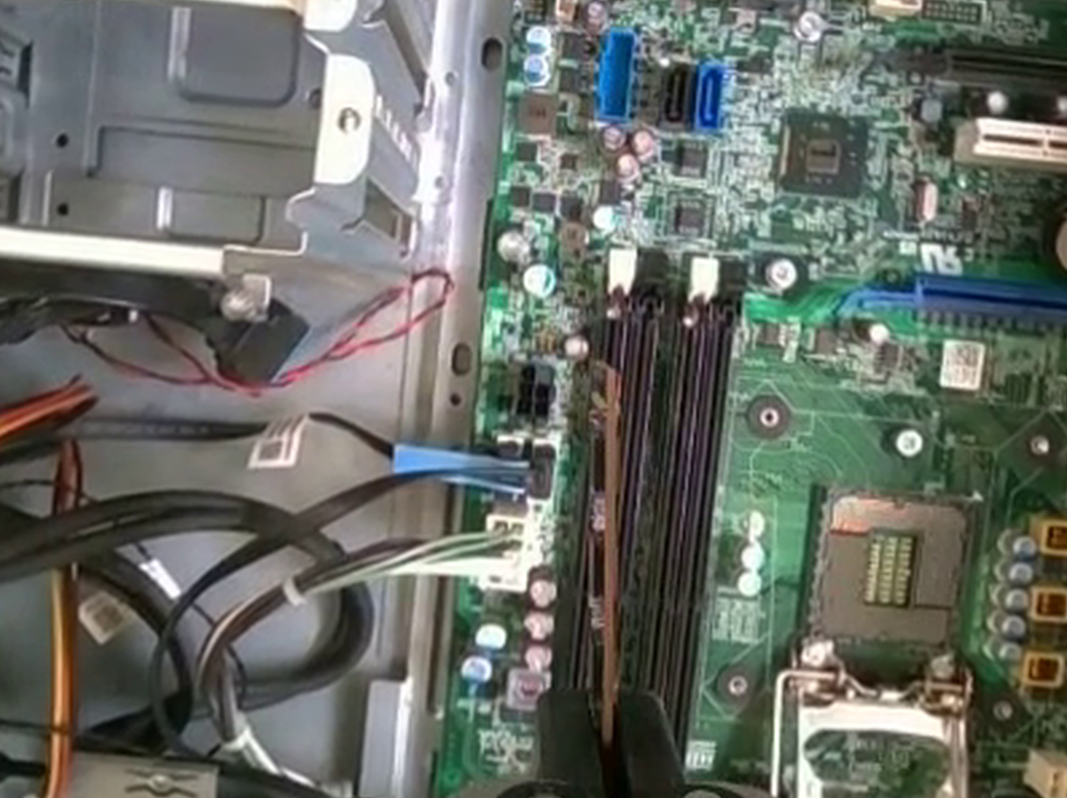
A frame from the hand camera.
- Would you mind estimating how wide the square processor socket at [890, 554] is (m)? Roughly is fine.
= 0.04
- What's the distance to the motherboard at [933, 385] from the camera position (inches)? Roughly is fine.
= 11
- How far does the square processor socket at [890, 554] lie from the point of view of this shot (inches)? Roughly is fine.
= 11
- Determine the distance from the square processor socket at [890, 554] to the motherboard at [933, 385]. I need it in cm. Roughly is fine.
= 5
